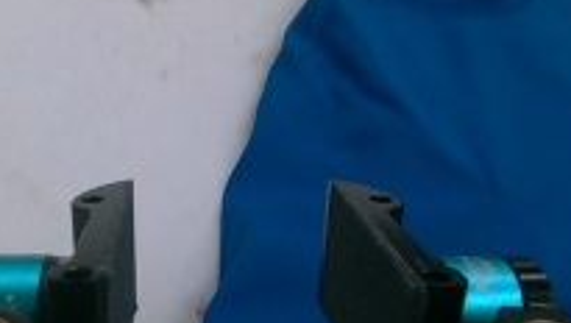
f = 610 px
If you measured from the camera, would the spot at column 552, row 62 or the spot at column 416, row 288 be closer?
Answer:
spot at column 416, row 288
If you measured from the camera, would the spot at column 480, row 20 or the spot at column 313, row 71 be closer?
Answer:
spot at column 313, row 71
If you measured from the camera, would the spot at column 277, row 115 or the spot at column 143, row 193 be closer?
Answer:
spot at column 143, row 193
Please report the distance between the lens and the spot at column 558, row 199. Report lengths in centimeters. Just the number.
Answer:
21.9
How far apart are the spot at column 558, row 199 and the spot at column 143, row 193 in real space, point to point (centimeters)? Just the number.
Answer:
13.9
